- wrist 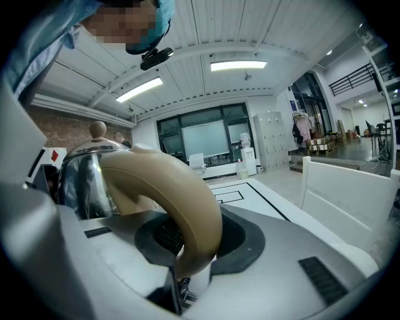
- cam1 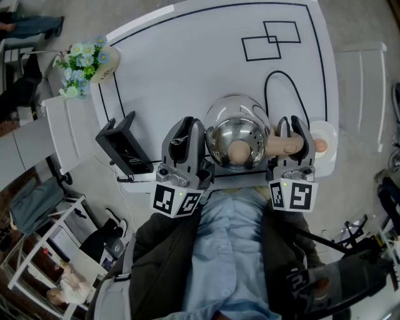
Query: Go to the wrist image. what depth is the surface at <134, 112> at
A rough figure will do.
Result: The depth is 291 cm.
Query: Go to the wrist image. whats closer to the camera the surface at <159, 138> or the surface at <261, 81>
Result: The surface at <261, 81>, by the look of it.
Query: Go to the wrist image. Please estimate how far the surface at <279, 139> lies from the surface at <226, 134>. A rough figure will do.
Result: approx 178 cm
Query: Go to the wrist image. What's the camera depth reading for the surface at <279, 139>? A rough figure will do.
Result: Depth: 242 cm.
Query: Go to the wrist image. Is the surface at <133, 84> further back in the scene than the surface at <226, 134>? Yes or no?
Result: No
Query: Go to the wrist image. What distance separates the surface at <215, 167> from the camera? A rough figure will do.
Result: The depth is 329 cm.
